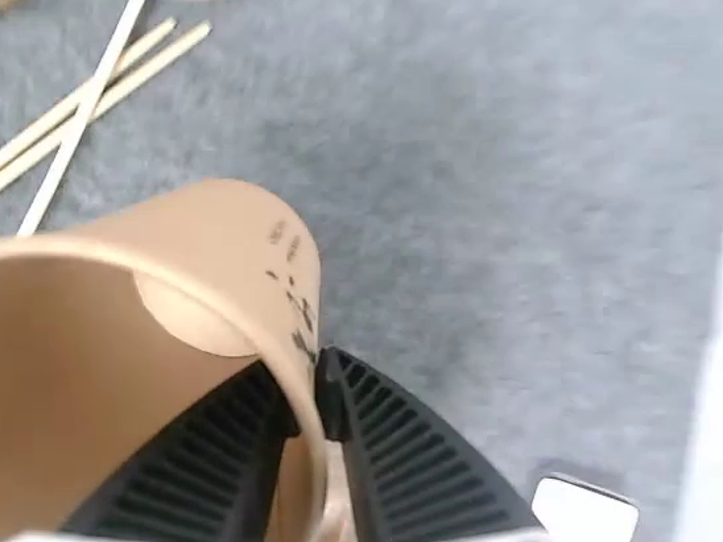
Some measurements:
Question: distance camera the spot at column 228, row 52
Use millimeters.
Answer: About 302 mm.

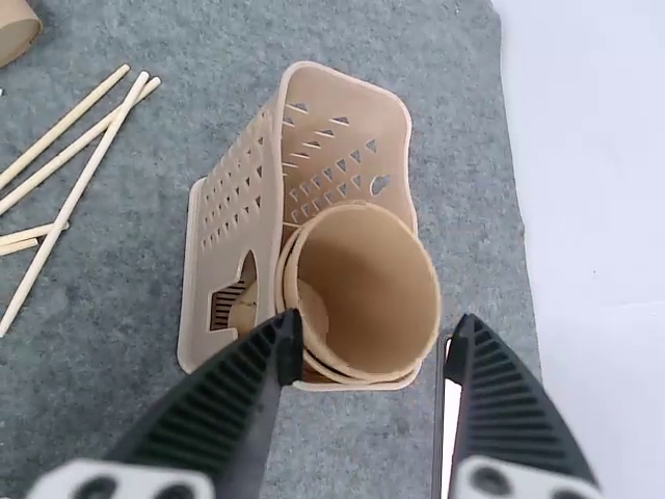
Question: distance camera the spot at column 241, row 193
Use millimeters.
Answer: About 244 mm.

